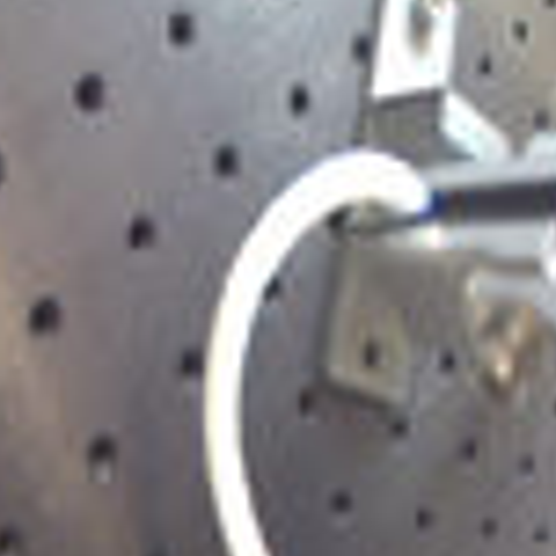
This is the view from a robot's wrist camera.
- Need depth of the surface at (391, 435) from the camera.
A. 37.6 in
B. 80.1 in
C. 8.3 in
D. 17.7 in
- C.
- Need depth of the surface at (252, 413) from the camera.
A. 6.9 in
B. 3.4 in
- A.
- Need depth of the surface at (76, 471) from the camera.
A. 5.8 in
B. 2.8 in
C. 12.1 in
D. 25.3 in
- A.
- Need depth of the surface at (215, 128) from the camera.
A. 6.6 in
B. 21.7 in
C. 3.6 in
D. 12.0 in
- A.
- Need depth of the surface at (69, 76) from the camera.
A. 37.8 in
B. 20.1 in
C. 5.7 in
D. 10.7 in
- C.
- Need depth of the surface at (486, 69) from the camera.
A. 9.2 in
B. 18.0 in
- A.
